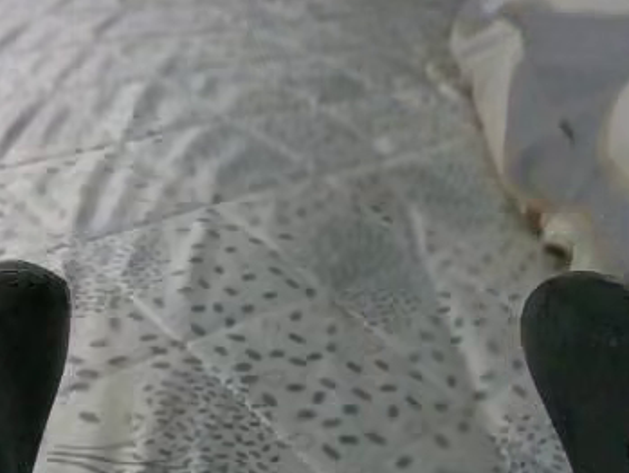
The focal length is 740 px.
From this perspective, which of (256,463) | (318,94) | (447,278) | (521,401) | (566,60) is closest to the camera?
(256,463)

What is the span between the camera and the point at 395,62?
0.766 meters

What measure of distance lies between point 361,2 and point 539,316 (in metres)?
0.892

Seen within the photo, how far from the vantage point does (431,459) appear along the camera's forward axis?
0.312 m

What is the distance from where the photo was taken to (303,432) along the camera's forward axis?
308 mm

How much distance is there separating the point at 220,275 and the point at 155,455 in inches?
5.07

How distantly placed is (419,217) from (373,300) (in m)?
0.112

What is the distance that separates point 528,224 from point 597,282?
43.5 centimetres

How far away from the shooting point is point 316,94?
64.9cm

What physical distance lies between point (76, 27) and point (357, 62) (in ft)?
0.907

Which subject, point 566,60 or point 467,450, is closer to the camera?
point 467,450

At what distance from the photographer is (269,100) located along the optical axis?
2.022 ft

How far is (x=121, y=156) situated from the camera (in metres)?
0.488

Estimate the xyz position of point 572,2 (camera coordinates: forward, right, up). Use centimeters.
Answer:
(54.3, 18.2, 16.6)

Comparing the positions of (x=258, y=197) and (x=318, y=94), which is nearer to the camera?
(x=258, y=197)

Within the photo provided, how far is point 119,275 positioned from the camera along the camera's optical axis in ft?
1.230

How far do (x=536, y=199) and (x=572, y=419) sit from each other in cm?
41.8

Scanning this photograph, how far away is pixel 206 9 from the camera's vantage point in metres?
0.815

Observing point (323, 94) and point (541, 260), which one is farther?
point (323, 94)

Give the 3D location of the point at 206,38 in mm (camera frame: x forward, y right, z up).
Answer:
(729, -108, 195)

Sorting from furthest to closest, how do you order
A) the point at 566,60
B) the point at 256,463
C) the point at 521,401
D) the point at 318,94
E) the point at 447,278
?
the point at 318,94
the point at 566,60
the point at 447,278
the point at 521,401
the point at 256,463

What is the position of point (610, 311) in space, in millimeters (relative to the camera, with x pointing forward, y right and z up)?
(87, 34, -9)

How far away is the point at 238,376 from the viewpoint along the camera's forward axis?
32.8 cm
